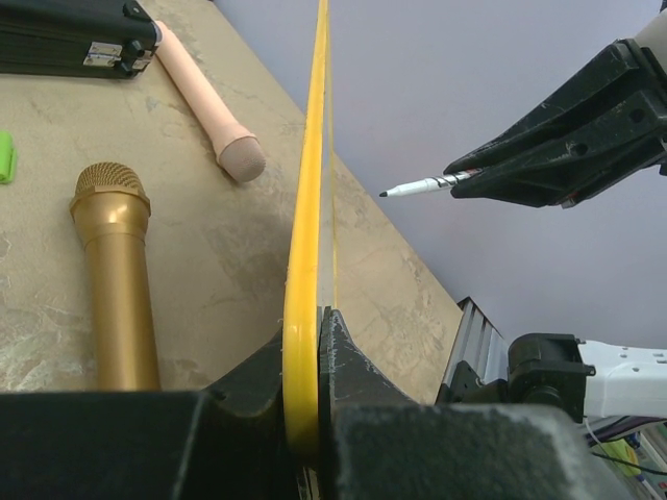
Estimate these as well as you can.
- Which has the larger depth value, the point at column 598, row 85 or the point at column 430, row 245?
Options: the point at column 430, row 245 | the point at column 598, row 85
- the point at column 430, row 245
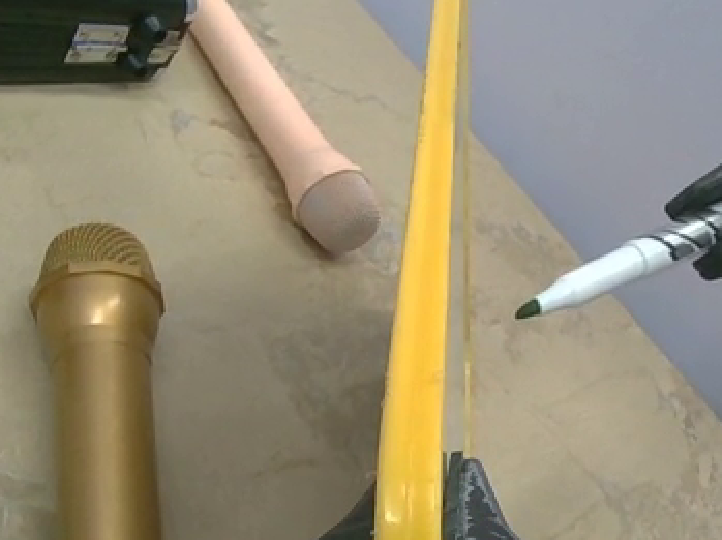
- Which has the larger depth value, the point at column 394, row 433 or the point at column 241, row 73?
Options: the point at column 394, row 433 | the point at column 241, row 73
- the point at column 241, row 73
